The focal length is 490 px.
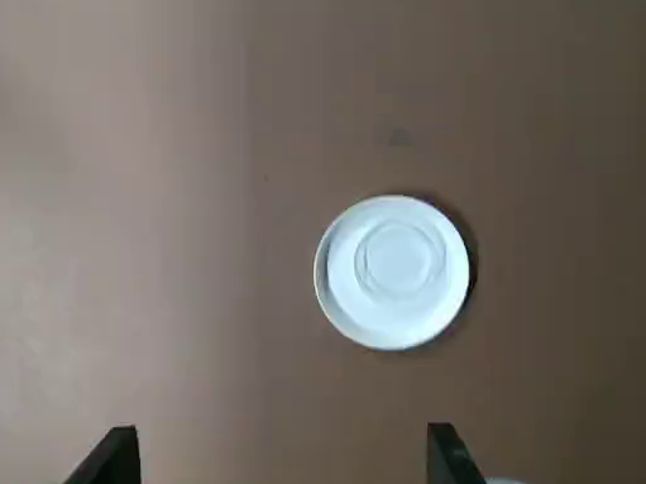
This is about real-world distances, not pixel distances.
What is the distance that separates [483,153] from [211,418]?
1.555 ft

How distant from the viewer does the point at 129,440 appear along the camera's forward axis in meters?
0.13

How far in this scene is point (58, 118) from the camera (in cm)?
58.2

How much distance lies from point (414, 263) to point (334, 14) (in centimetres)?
30.4

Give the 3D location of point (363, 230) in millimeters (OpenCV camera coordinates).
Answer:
(49, -13, 593)

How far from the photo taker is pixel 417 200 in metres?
0.59

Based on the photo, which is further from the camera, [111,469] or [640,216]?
[640,216]

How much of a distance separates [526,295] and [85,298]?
0.55 m

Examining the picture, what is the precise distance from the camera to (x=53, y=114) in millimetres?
581

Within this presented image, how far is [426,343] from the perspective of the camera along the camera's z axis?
612 millimetres

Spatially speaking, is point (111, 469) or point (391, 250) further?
point (391, 250)

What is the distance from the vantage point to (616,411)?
0.62m

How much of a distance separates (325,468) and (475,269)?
0.32 metres

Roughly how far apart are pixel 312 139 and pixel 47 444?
52.9 cm

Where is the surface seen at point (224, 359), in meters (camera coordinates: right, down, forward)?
(-0.125, 0.150, 0.615)

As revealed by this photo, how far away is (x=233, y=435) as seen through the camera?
0.63m

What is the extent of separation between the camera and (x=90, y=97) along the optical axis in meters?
0.58

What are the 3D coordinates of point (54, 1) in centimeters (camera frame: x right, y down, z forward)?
(-31.1, -27.9, 56.6)

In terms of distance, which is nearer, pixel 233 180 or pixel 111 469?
pixel 111 469

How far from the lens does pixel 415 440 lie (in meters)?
0.63

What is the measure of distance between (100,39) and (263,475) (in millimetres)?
578
